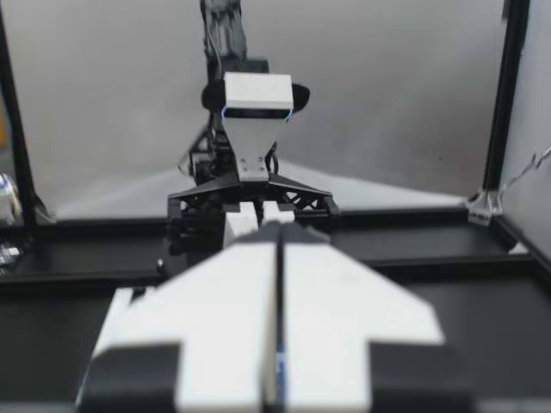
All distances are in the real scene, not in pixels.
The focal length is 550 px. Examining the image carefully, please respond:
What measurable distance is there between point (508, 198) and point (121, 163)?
2.082 feet

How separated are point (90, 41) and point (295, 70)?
0.314 m

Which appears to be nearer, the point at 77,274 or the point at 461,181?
the point at 77,274

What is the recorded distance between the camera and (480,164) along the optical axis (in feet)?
3.148

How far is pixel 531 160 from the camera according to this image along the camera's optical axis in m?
0.819

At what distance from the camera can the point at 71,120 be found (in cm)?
86.2

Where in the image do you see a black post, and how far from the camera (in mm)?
[510, 95], 869 mm

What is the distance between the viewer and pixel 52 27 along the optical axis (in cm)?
80.0

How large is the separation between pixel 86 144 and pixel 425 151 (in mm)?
567

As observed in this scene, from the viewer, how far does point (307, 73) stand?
2.884ft

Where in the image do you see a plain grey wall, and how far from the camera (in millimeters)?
(387,86), 894 millimeters

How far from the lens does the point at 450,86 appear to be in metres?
0.898

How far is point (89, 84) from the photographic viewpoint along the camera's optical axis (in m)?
0.842

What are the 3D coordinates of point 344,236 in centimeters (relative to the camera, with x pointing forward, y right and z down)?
(83.1, 10.9, 3.3)

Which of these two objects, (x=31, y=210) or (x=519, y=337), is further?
(x=31, y=210)

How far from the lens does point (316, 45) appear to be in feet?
2.823

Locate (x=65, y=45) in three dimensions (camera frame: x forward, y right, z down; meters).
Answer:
(0.813, -0.309, -0.252)

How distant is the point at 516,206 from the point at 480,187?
0.372 ft
